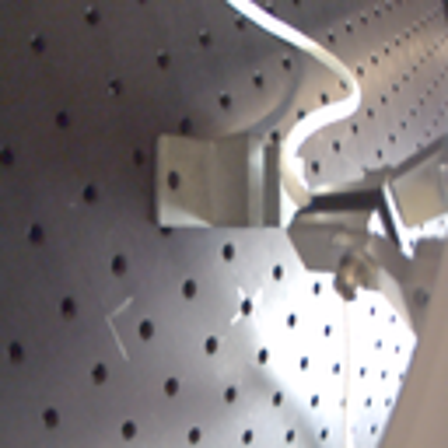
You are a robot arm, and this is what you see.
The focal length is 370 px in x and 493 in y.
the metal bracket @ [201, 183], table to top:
28 mm
